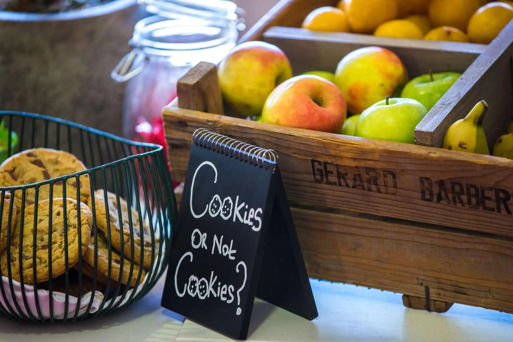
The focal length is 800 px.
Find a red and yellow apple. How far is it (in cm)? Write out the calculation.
Pixel: (306, 104)
Opposite edges: (265, 102), (346, 106)
Apparent size = √((346 − 265)² + (106 − 102)²) = 81 px
Real size ≈ 7.1 cm
Depth = focal length × real size ÷ apparent size = 800 × 7.1 ÷ 81 = 70.1 cm
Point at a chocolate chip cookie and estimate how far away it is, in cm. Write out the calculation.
Pixel: (124, 225)
Opposite edges: (95, 191), (150, 263)
Apparent size = √((150 − 95)² + (263 − 191)²) = 91 px
Real size ≈ 8.0 cm
Depth = focal length × real size ÷ apparent size = 800 × 8.0 ÷ 91 = 70.3 cm
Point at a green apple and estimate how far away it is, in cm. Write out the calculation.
Pixel: (391, 120)
Opposite edges: (354, 128), (427, 112)
Apparent size = √((427 − 354)² + (128 − 112)²) = 75 px
Real size ≈ 6.2 cm
Depth = focal length × real size ÷ apparent size = 800 × 6.2 ÷ 75 = 66.1 cm
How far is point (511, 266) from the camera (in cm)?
64.4
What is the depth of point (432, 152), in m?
0.627
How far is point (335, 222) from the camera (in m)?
0.694
